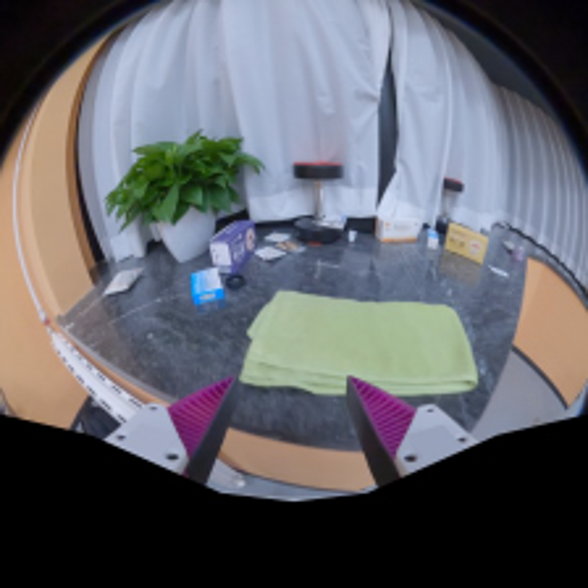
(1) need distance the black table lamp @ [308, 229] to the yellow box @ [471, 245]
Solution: They're about 23.9 inches apart.
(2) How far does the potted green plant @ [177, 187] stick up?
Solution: I'd say 14.3 inches.
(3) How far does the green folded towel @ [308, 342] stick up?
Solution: It stands 1.1 inches high.
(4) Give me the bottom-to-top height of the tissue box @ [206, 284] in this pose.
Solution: It's 1.0 inches tall.
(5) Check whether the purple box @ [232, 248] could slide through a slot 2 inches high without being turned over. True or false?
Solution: False.
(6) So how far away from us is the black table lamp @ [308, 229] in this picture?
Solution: 28.5 inches, roughly.
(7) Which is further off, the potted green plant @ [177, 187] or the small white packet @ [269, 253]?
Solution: The small white packet lies farther out.
